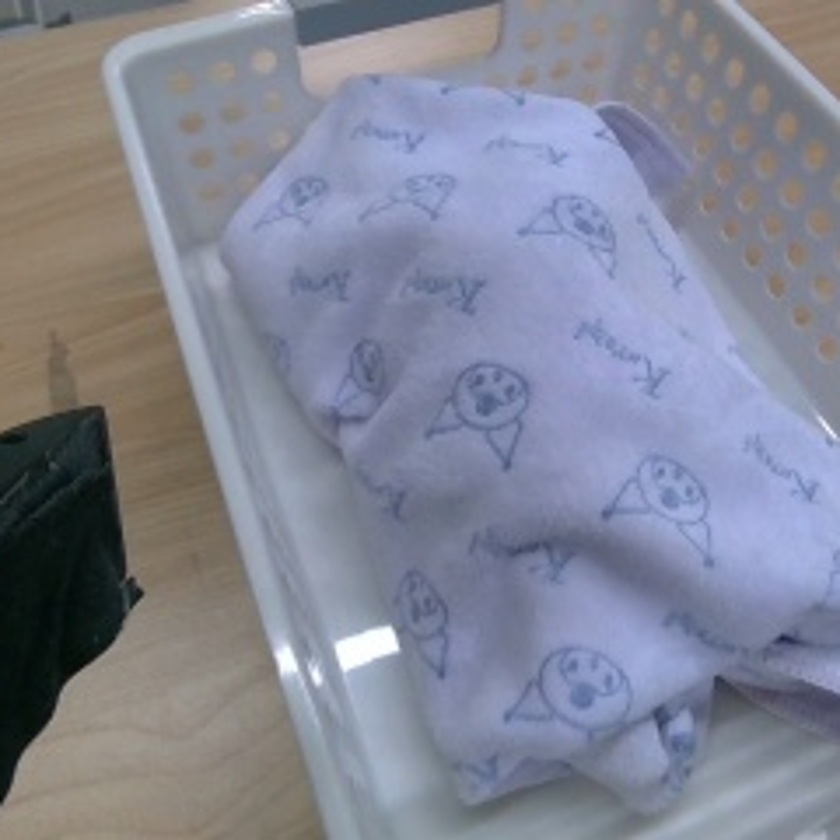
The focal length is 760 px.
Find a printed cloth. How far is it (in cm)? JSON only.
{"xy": [614, 516], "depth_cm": 17.9}
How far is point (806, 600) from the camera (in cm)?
18.0
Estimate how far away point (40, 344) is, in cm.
28.3
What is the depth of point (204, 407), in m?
0.177
